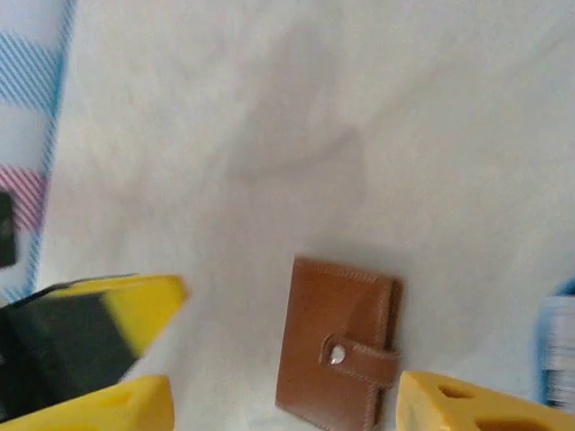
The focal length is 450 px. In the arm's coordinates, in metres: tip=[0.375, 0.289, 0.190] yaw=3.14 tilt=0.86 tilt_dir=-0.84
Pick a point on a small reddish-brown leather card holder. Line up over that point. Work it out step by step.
Small reddish-brown leather card holder: pixel (340, 359)
Spot straight below the gripper: (496, 331)
Offset right in the image ≈ -0.085 m
Offset up in the image ≈ -0.019 m
Image right, in the arm's axes = (cos(yaw), sin(yaw)) = (cos(3.14), sin(3.14)) = (-1.000, 0.002)
Image up, in the arm's axes = (-sin(yaw), cos(yaw)) = (-0.002, -1.000)
Move = offset right · image right + offset up · image up = -0.085 · (-1.000, 0.002) + (-0.019) · (-0.002, -1.000) = (0.085, 0.019) m
New position = tip + move = (0.375, 0.289) + (0.085, 0.019) = (0.460, 0.308) m
Length of the move = √(0.085² + 0.019²) = 0.087 m
Lined up to begin with (within 0.02 m)? 0.087 ≥ 0.02, so no
